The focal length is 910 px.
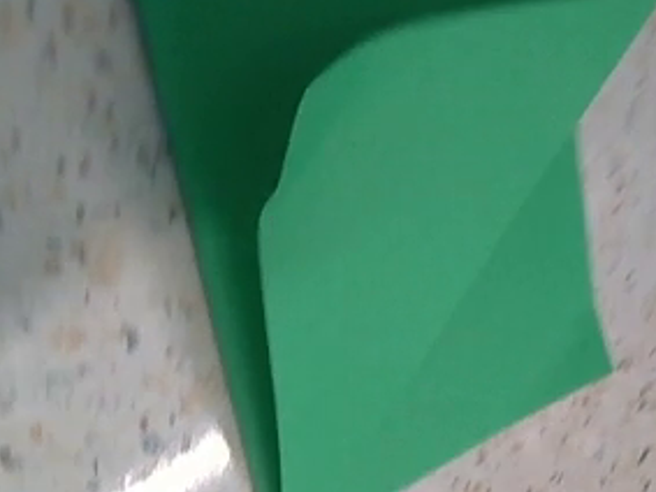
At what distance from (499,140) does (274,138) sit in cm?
3.9

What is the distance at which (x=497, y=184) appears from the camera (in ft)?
0.528

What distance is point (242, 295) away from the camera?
0.151m

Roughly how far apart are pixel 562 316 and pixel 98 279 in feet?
0.351

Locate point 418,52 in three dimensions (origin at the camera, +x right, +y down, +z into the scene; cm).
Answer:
(1.5, -3.0, 14.5)

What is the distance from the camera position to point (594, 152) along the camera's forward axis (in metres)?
0.203

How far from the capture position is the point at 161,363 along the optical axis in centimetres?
14.7

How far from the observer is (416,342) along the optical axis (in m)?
0.170

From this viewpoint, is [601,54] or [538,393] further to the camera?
[538,393]

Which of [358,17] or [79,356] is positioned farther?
[358,17]

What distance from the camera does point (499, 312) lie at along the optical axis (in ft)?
0.619

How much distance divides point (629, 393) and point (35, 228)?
0.151 metres

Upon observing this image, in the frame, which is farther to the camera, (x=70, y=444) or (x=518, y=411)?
(x=518, y=411)

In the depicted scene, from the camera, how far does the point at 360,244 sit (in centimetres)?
15.4

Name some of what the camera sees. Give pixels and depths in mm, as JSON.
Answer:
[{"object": "paper", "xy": [411, 212], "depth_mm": 156}]

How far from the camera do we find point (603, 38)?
161 millimetres

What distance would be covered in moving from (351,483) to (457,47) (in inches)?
3.22

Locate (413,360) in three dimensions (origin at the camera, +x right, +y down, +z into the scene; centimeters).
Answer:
(1.7, 2.2, 17.2)
